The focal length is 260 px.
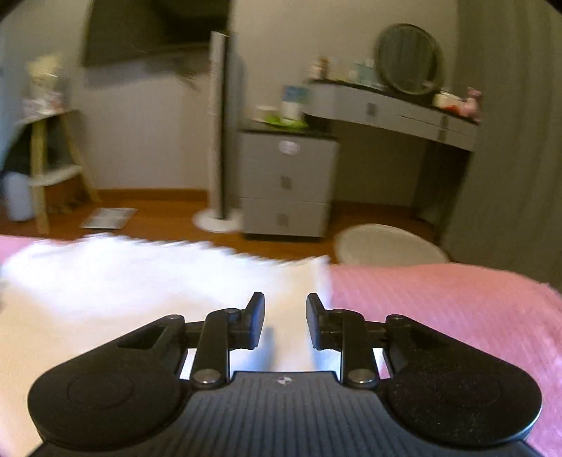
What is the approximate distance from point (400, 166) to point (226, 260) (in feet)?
4.953

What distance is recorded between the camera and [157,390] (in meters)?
0.048

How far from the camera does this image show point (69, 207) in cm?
138.7

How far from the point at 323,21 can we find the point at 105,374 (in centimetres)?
153.4

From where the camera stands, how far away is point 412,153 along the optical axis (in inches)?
56.01

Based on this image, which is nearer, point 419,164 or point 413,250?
point 413,250

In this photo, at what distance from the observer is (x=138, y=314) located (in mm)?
195

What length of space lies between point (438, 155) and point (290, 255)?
1071 mm

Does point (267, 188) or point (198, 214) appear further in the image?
point (198, 214)

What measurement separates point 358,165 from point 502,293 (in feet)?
4.415

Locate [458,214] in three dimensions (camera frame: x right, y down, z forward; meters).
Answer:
(0.895, -0.132, 1.161)

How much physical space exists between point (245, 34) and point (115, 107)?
36.12 inches

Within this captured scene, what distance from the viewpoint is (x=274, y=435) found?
4.1cm

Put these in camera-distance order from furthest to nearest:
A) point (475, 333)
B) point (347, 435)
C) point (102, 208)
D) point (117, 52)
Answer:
point (102, 208) → point (117, 52) → point (475, 333) → point (347, 435)

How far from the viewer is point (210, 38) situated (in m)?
1.052

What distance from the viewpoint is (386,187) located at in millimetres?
1557

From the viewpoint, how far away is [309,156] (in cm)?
105.0

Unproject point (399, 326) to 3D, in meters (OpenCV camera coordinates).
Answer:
(0.039, 0.030, 0.083)

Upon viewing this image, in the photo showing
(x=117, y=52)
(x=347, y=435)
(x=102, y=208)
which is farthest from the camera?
(x=102, y=208)

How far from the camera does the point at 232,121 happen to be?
116.4 cm

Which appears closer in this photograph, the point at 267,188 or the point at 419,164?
the point at 267,188

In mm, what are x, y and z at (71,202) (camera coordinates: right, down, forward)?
(-1533, -262, 1392)

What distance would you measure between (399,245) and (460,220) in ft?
1.203
